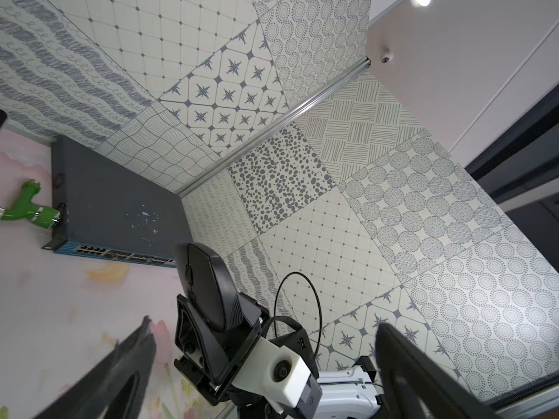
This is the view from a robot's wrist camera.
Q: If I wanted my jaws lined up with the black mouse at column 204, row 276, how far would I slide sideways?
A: Left 4.8 centimetres.
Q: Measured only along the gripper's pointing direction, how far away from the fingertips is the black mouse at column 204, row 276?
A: ~8.3 centimetres.
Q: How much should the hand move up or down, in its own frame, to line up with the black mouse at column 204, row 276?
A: Down 4.7 centimetres.
